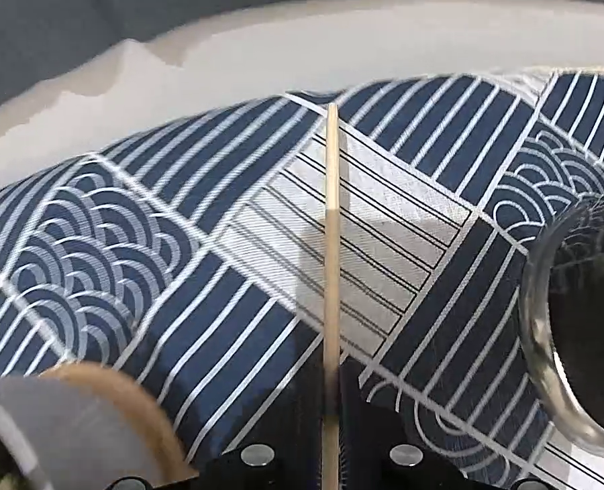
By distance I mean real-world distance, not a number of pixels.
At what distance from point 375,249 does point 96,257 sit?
0.110 meters

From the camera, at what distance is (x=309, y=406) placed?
0.097 metres

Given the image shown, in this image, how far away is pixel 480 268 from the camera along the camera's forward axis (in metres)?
0.150

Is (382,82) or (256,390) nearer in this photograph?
(256,390)

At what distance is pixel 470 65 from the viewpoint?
19.4cm

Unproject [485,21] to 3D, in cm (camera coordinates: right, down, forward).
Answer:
(11.1, -14.1, 21.2)

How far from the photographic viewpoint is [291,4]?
19.2 cm

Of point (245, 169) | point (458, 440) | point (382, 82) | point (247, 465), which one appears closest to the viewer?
point (247, 465)

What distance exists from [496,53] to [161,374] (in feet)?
0.789

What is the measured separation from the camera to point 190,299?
14.6 centimetres

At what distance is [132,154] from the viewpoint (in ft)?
0.547

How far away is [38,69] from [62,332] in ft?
0.478

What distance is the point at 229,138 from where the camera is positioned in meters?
0.169

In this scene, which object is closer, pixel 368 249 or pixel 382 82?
pixel 368 249

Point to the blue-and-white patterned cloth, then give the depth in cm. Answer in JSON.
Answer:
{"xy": [168, 293], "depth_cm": 14.7}

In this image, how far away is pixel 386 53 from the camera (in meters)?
0.224

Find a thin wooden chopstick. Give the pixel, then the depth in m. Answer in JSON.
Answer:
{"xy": [330, 239], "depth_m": 0.146}

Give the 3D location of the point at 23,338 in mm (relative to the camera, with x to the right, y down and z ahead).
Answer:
(-118, 37, 142)

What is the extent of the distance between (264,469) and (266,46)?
210 millimetres
